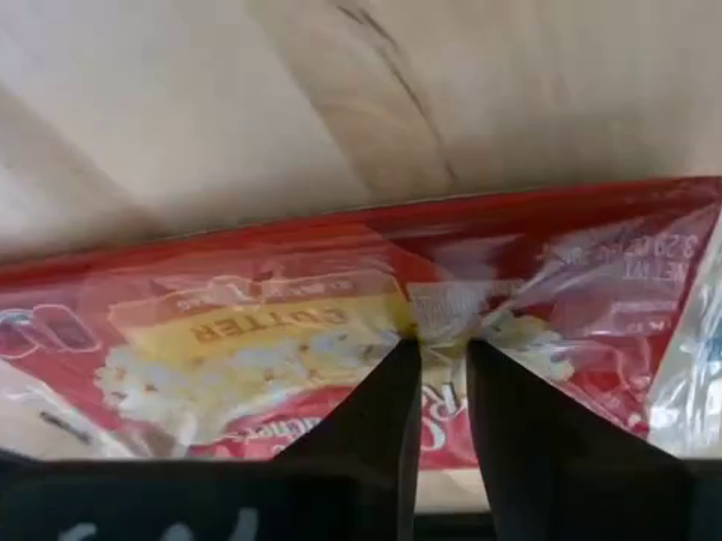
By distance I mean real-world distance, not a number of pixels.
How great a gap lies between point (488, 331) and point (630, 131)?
0.152 feet

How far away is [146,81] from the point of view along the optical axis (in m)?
0.073

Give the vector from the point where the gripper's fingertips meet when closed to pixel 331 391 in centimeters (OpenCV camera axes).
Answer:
(-2.7, 1.1, 1.5)

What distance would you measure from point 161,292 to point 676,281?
0.327 ft

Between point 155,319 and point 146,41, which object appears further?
point 155,319

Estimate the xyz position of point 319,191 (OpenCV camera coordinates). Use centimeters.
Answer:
(-0.7, -1.4, 8.7)

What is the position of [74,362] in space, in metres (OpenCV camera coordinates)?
(-0.071, 0.023, 0.128)

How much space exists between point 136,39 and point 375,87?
3.3cm

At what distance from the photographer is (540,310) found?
9.2cm

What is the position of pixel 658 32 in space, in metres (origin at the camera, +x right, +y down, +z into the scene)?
(0.038, -0.031, 0.059)

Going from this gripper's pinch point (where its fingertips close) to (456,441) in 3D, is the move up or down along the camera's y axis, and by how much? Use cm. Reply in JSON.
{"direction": "down", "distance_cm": 2.8}

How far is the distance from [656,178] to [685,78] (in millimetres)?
18

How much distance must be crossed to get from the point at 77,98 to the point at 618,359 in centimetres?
11.0

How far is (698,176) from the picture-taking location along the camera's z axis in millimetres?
75

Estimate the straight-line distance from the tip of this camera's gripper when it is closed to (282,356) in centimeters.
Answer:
3.9

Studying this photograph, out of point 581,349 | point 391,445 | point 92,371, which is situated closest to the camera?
point 391,445

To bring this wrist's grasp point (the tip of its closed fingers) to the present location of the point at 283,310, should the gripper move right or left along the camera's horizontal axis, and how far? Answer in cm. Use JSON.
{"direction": "left", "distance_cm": 3.6}

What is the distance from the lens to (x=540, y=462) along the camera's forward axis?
6.3cm

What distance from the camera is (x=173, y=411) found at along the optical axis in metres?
0.140

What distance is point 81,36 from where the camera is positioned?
69mm

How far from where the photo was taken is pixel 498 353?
0.304 ft

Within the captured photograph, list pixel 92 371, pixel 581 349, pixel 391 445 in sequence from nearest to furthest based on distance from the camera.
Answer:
1. pixel 391 445
2. pixel 581 349
3. pixel 92 371

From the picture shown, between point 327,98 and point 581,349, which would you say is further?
point 581,349

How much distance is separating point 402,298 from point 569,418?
0.129 feet

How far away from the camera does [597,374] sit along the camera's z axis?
0.340 ft

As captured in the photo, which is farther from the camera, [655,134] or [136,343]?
[136,343]

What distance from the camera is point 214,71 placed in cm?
7.0
